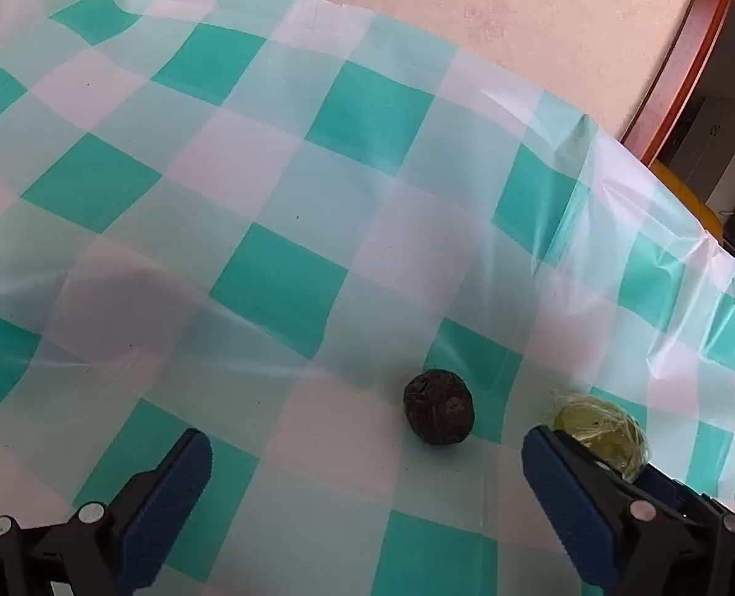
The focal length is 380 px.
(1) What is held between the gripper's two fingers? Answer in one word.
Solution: Nothing
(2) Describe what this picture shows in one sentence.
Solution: An open two-fingered gripper is over a teal-and-white checked plastic cloth with a dark, wrinkled round object and a yellow-green round object in clear wrapping on it.
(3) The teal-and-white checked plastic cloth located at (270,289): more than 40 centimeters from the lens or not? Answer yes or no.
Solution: No.
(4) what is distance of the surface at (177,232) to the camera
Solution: It's roughly 16.3 centimeters from the lens.
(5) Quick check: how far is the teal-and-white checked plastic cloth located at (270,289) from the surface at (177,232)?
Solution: Around 5.4 centimeters.
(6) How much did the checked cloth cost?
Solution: Can't tell from the photo
